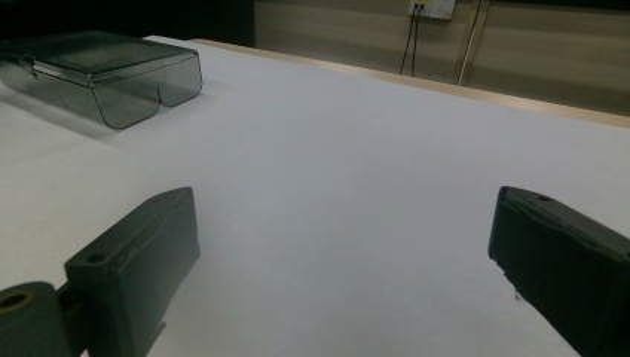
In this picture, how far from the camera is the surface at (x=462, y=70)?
1.381 meters.
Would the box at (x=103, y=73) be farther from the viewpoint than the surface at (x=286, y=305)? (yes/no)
Yes.
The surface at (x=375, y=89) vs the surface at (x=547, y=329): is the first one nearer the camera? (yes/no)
No.
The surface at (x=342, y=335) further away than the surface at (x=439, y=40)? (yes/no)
No.
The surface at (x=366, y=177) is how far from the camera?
0.246 meters.
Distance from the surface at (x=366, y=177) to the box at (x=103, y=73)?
0.235 meters.
